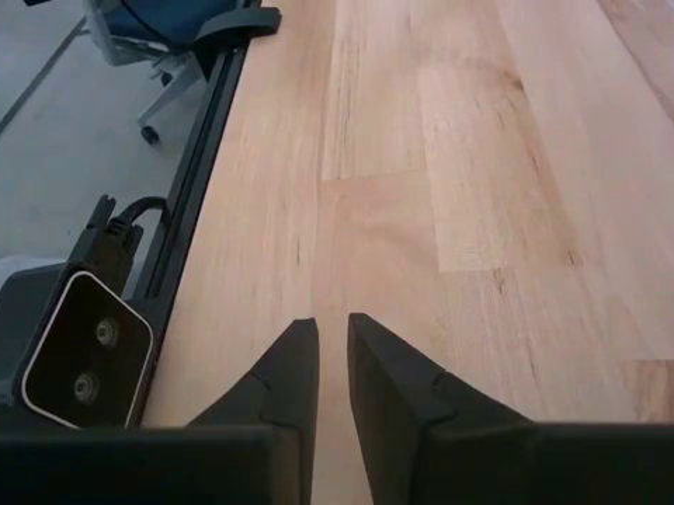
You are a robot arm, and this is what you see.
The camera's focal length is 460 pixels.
Tell me how far it is between point (410, 201) and point (329, 422). I need it in centimetres. No need to be exact. Don't use digits. Ten centimetres.
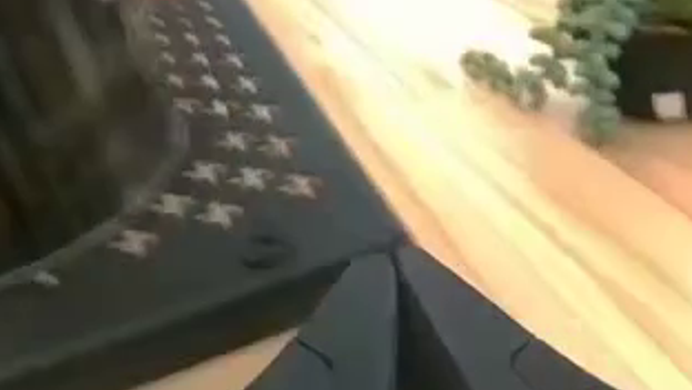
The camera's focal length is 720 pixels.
Tell me how far it is between point (524, 69) and point (608, 36). I need it in centimetres. No need to be exact. Don't use digits. Seven centimetres.
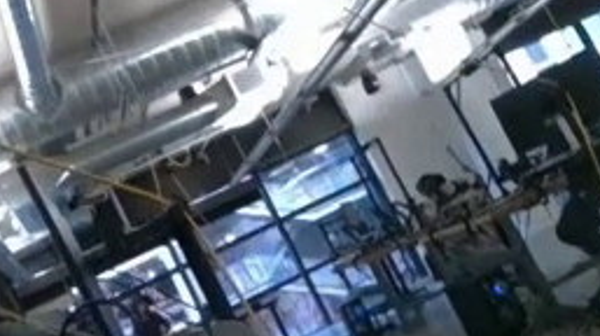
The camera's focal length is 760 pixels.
Tell me how far it is between point (395, 120) and point (131, 12). I need it in centimetres. No need to be exact. Don't use digits. One hundred seventy-six centimetres.
